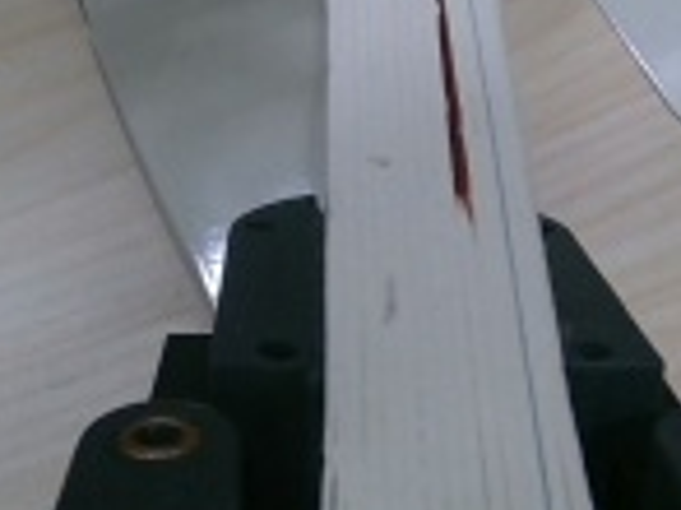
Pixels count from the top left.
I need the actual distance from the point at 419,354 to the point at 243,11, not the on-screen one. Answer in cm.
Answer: That's roughly 21.2 cm.
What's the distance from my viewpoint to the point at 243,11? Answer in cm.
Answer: I'd say 27.6 cm.
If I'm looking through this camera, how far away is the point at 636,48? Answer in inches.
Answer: Looks like 10.8 in.
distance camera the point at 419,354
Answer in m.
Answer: Maybe 0.080 m.
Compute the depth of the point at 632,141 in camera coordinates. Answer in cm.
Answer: Its depth is about 26.2 cm.
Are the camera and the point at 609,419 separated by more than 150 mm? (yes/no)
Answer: no
